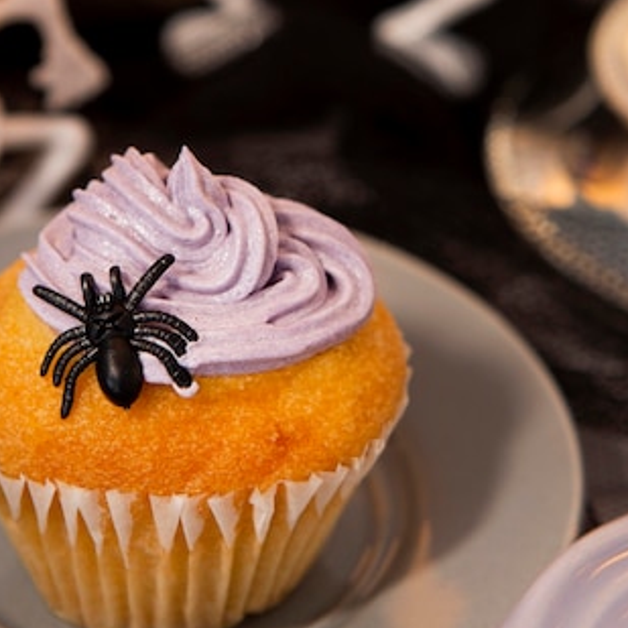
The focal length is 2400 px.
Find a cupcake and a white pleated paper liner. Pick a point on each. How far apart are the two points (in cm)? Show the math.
Cupcake: pixel (175, 399), depth ≈ 35.2 cm
White pleated paper liner: pixel (161, 543), depth ≈ 36.1 cm
Difference across the image ≈ 2.3 cm
Depth difference = 36.1 - 35.2 = 0.9 cm
Distance = sqrt(difference across the image^2 + depth difference^2) = sqrt(2.3^2 + 0.9^2) = 2.5 cm
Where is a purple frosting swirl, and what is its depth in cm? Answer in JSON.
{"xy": [218, 265], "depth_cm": 35.8}
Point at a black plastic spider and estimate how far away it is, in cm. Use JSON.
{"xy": [114, 338], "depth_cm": 34.5}
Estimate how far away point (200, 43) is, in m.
0.523
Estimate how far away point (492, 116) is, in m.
0.512
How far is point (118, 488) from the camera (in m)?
0.351
